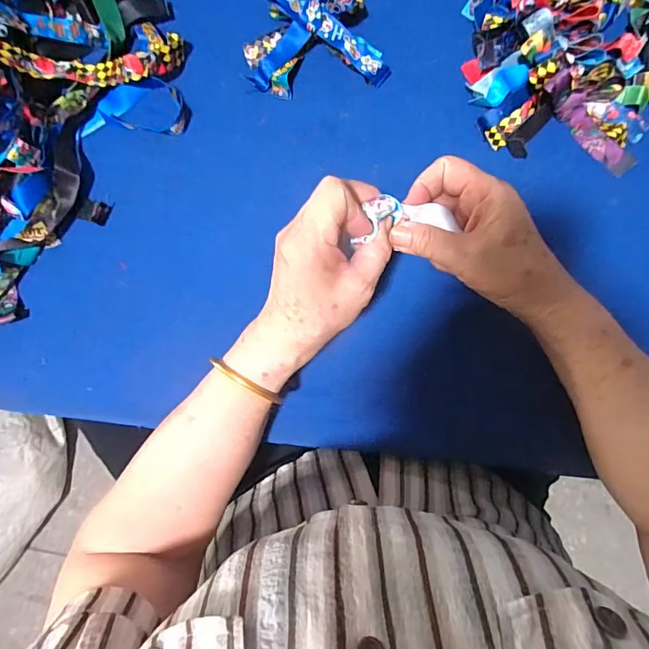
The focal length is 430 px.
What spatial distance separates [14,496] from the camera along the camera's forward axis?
3.442 feet

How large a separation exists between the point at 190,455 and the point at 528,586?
223 millimetres

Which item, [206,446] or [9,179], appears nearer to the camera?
[206,446]

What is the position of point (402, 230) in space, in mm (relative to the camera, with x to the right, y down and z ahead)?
(57, -69, 306)

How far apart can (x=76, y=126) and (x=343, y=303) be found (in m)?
0.322

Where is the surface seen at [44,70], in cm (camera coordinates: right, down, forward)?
(-25.3, -23.1, 38.7)

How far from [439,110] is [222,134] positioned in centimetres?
20.3

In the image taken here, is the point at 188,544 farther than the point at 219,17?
No

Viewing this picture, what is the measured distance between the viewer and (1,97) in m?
0.377

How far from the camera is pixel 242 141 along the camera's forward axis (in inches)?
15.62

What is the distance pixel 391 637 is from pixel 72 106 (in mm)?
485

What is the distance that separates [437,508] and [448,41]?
1.394ft

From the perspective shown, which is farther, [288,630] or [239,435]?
[239,435]

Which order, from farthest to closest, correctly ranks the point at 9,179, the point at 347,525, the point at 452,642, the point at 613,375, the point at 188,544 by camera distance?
the point at 9,179 → the point at 188,544 → the point at 613,375 → the point at 347,525 → the point at 452,642

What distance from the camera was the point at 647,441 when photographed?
0.292 metres

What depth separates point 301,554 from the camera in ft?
0.753

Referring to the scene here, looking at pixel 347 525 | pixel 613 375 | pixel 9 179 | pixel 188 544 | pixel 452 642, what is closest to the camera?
pixel 452 642

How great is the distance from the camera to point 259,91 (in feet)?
1.298

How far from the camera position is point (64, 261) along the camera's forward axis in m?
0.400

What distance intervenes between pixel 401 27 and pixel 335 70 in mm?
79

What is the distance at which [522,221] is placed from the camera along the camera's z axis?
280mm

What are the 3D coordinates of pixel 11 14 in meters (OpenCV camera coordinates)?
(-0.275, -0.273, 0.373)

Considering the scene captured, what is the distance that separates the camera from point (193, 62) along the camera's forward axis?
15.81 inches
